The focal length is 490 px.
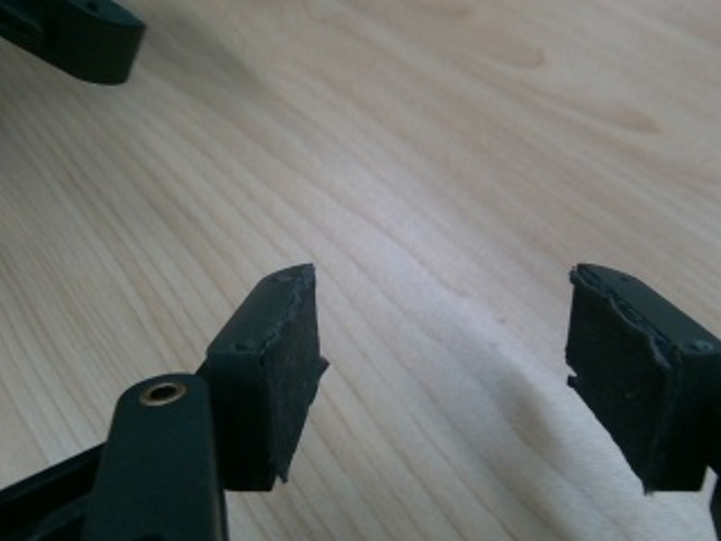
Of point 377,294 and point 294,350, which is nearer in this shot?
point 294,350

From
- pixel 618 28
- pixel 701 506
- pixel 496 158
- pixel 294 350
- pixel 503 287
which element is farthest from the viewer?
pixel 618 28

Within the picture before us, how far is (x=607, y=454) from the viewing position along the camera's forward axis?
0.397ft

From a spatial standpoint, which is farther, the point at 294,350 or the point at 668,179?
the point at 668,179

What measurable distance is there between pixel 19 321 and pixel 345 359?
10.7 centimetres

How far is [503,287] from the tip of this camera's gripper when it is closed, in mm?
42

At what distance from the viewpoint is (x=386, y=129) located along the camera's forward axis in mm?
180

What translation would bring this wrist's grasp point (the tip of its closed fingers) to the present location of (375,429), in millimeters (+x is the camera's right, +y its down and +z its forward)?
(-15, 37, 22)

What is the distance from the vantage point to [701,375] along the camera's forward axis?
0.064 metres

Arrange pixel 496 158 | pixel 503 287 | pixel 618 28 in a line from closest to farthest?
pixel 503 287 → pixel 496 158 → pixel 618 28

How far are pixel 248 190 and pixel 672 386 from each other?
0.145 metres

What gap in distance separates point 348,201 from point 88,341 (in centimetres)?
9.2

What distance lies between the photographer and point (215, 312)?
6.16 inches

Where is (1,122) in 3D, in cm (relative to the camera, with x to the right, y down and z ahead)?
(-14.4, -6.0, 21.0)

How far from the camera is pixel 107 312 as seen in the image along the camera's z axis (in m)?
0.162

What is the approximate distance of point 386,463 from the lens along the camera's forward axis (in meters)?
0.129

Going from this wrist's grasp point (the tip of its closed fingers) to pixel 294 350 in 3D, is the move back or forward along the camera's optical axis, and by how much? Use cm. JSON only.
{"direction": "back", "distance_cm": 2.8}

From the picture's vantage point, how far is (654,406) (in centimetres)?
6.9

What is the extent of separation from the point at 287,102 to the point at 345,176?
0.045m

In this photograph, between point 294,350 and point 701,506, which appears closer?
point 294,350

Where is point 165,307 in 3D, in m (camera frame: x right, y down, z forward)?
(-0.061, 0.012, 0.160)

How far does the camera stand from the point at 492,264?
0.490 ft

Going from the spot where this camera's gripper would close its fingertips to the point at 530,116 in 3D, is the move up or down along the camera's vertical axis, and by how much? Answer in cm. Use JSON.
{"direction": "up", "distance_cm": 6.3}

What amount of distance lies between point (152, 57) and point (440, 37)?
0.403ft

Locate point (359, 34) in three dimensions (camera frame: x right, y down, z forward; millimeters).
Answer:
(0, -99, 206)

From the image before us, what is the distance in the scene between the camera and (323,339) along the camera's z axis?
0.482ft

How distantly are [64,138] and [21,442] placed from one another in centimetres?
11.6
